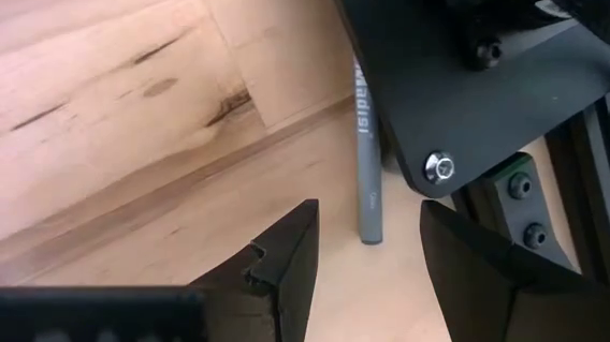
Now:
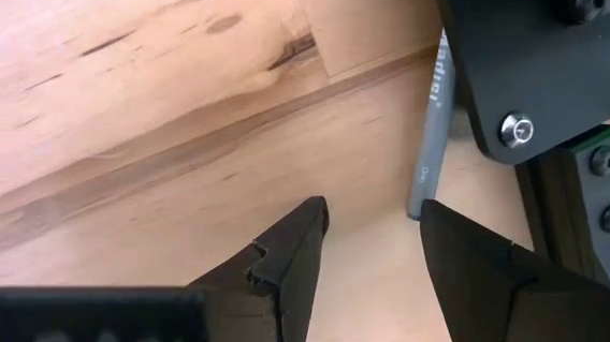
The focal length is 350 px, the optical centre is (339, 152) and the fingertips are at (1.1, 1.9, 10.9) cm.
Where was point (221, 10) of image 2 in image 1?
[156, 74]
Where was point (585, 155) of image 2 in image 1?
[504, 182]
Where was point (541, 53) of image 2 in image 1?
[453, 96]
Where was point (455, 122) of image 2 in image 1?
[386, 161]
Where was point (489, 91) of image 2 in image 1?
[409, 133]
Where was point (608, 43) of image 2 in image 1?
[510, 85]
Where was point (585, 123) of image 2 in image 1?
[500, 155]
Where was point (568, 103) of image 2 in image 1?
[483, 138]
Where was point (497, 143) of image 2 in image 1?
[423, 180]
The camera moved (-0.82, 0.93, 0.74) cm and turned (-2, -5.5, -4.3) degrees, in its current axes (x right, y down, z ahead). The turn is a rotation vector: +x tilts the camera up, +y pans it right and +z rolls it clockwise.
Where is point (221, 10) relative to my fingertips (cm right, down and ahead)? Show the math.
In image 1: (156, 74)
Lens distortion: small
With the camera's turn undone = (156, 74) rotated by (2, 5.5, 4.3) degrees = (202, 53)
Parallax in y = 53 - 10 = 43 px
Pixels from centre = 53 - 152 = -99 px
Depth = (focal length * move down - pixels from centre * move ahead) / parallax = (350 * 0.93 - (-99) * 0.74) / 43 = (325.5 - (-73.26)) / 43 = 398.76 / 43 = 9.3 cm
Right of the camera = (x - centre x) * depth / focal length = (221 - 339) * 9.3 / 350 = -3.1 cm
Down from the camera = (y - centre y) * depth / focal length = (10 - 152) * 9.3 / 350 = -3.8 cm
From the fingertips = (right, down, depth) - fingertips = (-3.1, -3.8, 9.3) - (1.1, 1.9, 10.9) = (-4.2, -5.7, -1.6) cm
Between the fingers? no
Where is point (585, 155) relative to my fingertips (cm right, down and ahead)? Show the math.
In image 1: (504, 182)
Lens distortion: small
With the camera's turn undone = (504, 182) rotated by (2, 5.5, 4.3) degrees = (544, 185)
Parallax in x = 544 - 585 = -41 px
Pixels from centre = 544 - 339 = 205 px
Depth = (focal length * move right - pixels from centre * move ahead) / parallax = (350 * (-0.82) - 205 * 0.74) / (-41) = (-287 - 151.7) / (-41) = -438.7 / (-41) = 10.7 cm
Right of the camera = (x - centre x) * depth / focal length = (585 - 339) * 10.7 / 350 = 7.5 cm
Down from the camera = (y - centre y) * depth / focal length = (155 - 152) * 10.7 / 350 = 0.1 cm
From the fingertips = (right, down, depth) - fingertips = (7.5, 0.1, 10.7) - (1.1, 1.9, 10.9) = (6.4, -1.8, -0.2) cm
Between the fingers? no
